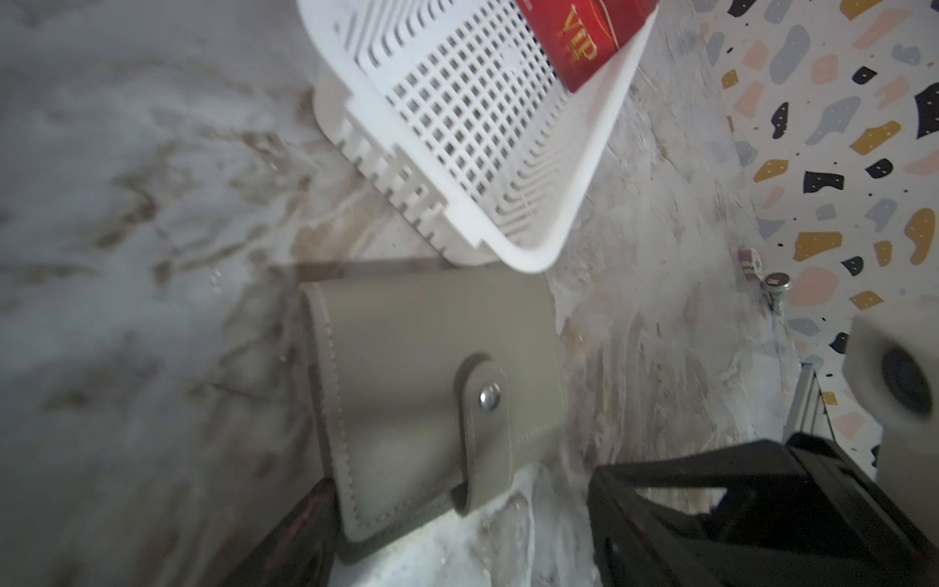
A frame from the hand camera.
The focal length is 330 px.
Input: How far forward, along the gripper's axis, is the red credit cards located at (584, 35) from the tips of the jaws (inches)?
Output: 7.3
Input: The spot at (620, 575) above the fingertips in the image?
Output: no
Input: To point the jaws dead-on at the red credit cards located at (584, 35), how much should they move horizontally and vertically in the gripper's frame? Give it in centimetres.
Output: right: 7.4, up: 13.5
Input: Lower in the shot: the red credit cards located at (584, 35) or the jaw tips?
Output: the jaw tips
